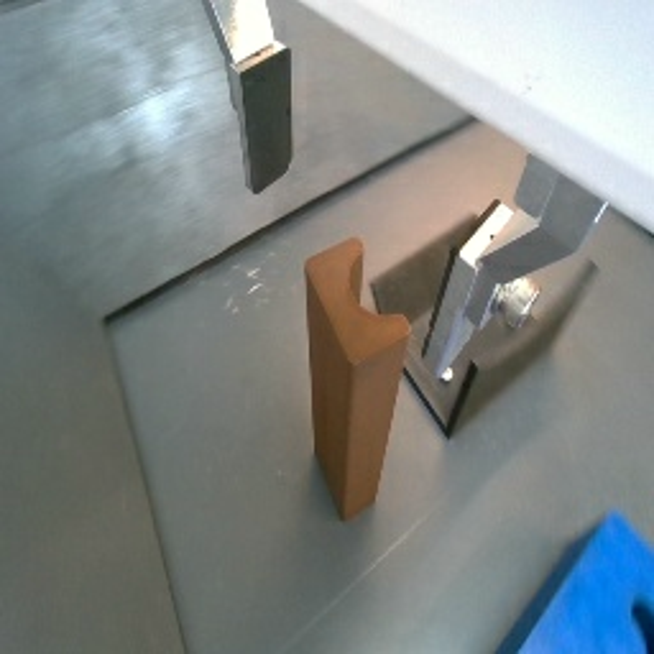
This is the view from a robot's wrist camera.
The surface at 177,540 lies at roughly 27.3 centimetres from the camera.
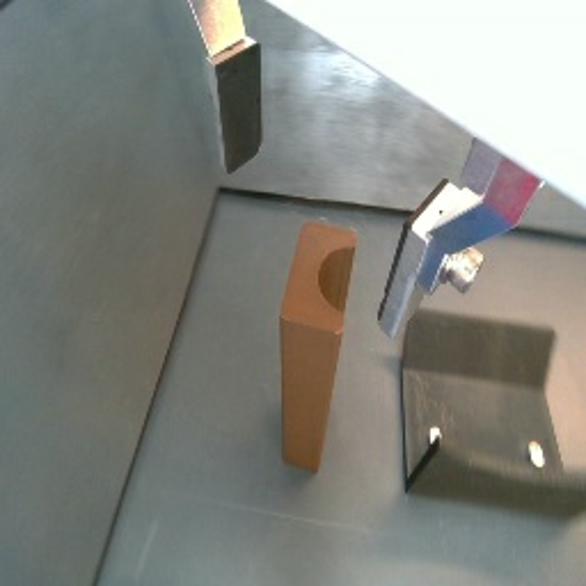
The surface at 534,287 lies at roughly 35.7 centimetres from the camera.
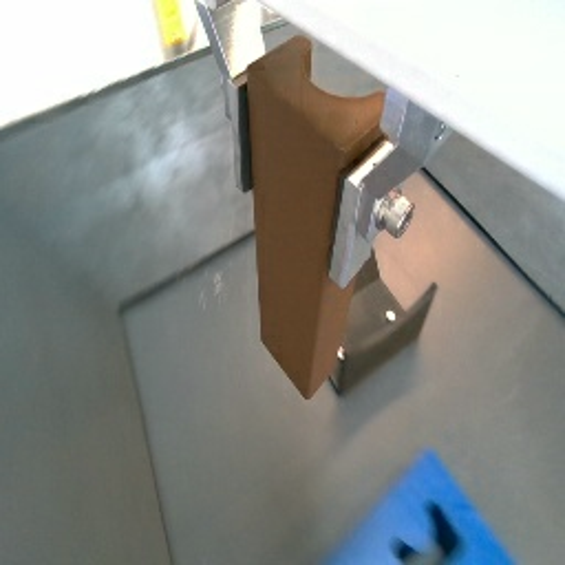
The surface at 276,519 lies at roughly 33.8 centimetres from the camera.
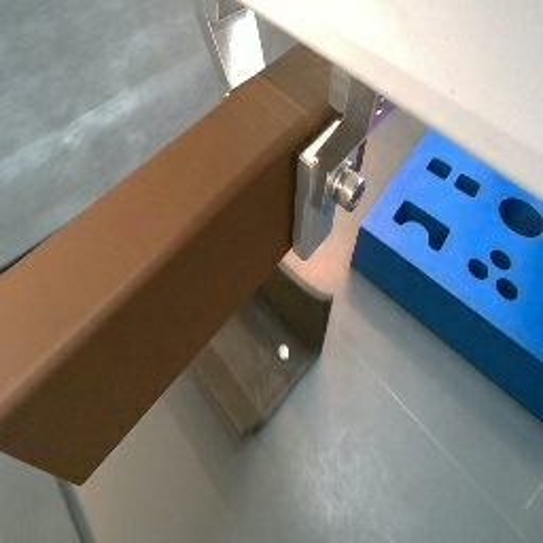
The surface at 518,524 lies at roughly 25.7 centimetres from the camera.
